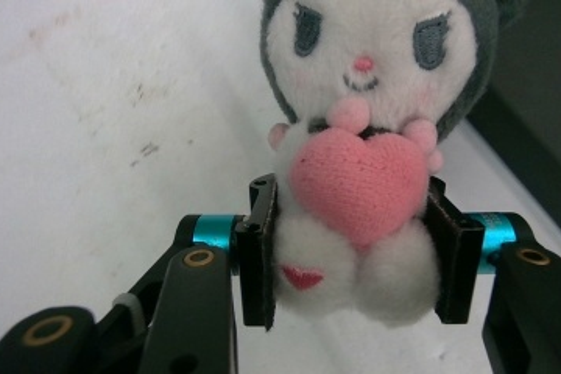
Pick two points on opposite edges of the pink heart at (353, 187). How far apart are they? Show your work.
True size ≈ 2.1 cm
Endpoints: (325, 223), (396, 134)
Size in pixels = √((396 − 325)² + (223 − 134)²) = 114 px
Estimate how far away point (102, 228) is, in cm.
16.1
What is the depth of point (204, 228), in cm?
8.0
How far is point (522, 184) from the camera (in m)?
0.160
